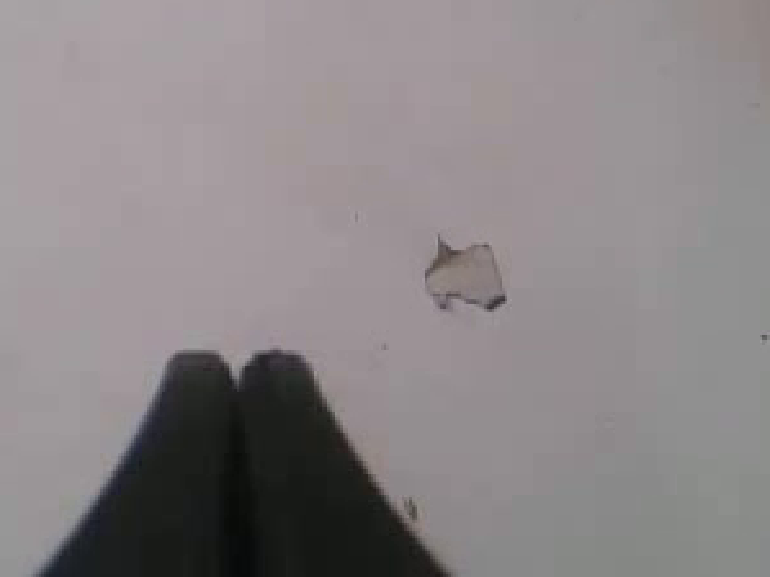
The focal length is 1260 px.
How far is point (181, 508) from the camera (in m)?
0.087
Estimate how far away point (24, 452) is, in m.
0.262
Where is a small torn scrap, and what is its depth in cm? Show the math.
Location: (462, 274)
Endpoints: (426, 272), (500, 276)
Apparent size = √((500 − 426)² + (276 − 272)²) = 74 px
Real size ≈ 1.9 cm
Depth = focal length × real size / apparent size = 1260 × 1.9 / 74 = 32.4 cm
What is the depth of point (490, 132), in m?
0.361
